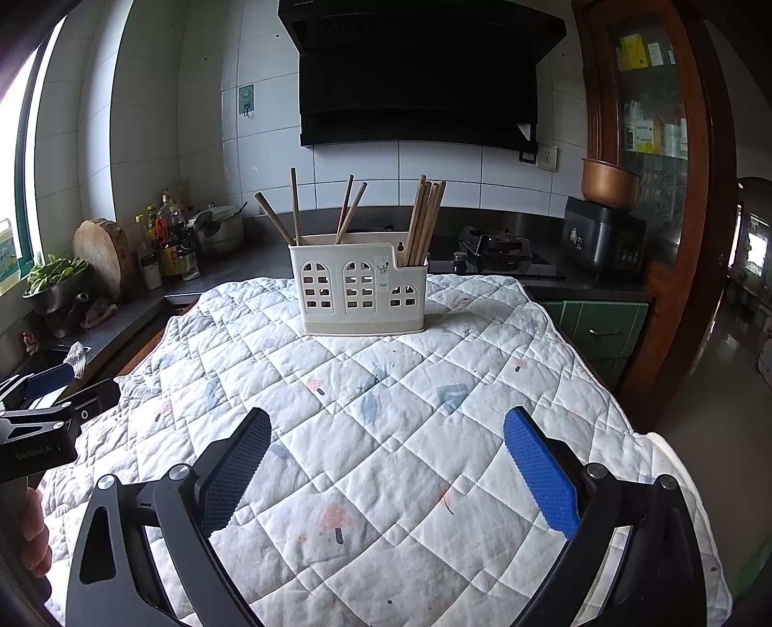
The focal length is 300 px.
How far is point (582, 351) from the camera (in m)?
0.787
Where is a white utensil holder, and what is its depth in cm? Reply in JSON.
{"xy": [355, 288], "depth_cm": 41.6}
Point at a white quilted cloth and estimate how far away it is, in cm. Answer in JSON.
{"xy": [387, 449], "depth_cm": 27.4}
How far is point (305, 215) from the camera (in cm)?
110.2
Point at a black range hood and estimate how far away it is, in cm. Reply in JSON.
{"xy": [454, 99], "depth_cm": 80.8}
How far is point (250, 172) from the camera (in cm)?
101.7
